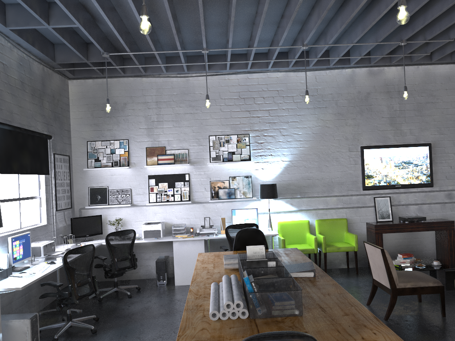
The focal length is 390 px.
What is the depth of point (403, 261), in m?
6.193
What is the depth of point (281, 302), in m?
2.421
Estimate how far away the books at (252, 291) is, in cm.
241.6
